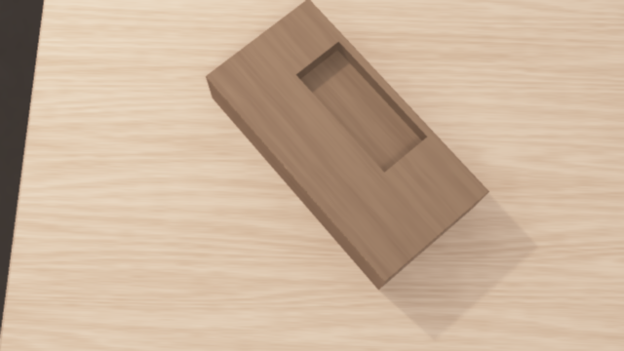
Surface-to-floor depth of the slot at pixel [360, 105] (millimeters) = 13
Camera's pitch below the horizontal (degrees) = 74
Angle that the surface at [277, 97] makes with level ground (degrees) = 0
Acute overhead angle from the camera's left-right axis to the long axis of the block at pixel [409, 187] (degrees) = 50
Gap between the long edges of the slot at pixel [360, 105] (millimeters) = 36
